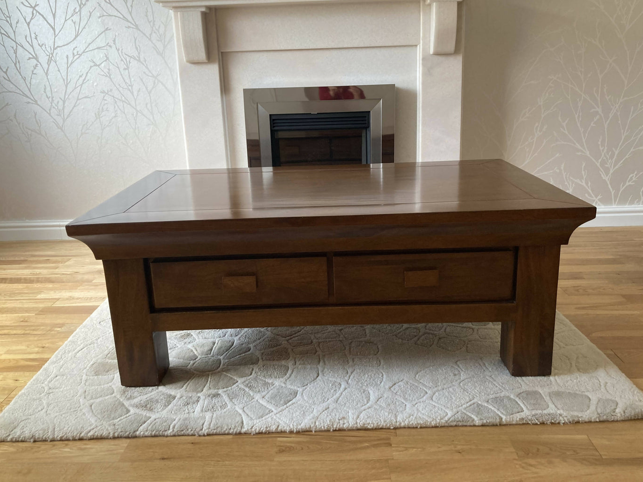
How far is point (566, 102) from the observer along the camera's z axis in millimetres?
2829

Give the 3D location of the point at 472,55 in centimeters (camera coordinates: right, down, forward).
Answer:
(78, -95, 279)

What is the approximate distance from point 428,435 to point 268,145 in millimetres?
1919

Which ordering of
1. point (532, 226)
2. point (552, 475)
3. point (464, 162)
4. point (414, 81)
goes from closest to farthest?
point (552, 475) < point (532, 226) < point (464, 162) < point (414, 81)

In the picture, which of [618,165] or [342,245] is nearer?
[342,245]

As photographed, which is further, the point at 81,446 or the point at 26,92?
the point at 26,92

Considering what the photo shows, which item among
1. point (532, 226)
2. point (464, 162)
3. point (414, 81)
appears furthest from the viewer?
point (414, 81)

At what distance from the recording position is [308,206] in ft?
4.49

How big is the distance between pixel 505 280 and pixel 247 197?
0.72 meters

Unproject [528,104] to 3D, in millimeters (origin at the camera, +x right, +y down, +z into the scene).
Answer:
(1083, -714, 2840)

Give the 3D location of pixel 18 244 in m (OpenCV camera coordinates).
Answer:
(-1.67, 0.02, 3.02)

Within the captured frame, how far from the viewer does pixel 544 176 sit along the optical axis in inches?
116

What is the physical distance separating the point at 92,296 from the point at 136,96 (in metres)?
1.24

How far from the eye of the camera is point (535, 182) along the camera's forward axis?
155cm

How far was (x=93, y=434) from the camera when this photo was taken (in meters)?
1.26

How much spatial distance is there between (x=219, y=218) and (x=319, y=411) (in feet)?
1.69

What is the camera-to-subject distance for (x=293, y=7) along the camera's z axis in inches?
103

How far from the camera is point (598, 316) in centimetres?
181

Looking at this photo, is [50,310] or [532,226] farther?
[50,310]

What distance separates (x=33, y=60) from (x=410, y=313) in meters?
2.56

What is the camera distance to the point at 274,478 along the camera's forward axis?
110 centimetres

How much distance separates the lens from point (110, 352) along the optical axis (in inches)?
65.3

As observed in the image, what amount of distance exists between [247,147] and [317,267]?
1584 mm
